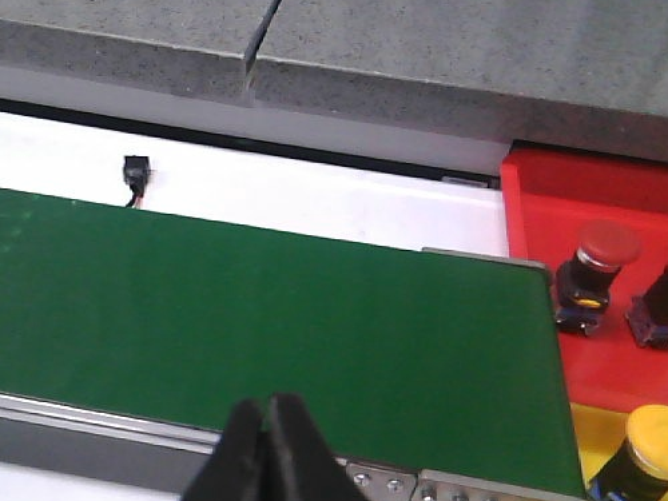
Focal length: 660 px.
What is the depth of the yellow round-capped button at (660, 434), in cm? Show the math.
Physical span ≈ 3.5 cm
Edge pixels: (660, 405), (660, 477)
Span in pixels = 477 - 405 = 72 px
Depth = focal length × physical span / span in pixels = 660 × 3.5 / 72 = 32.1 cm
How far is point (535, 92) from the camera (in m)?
0.498
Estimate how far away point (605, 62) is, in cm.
53.9
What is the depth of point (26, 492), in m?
0.363
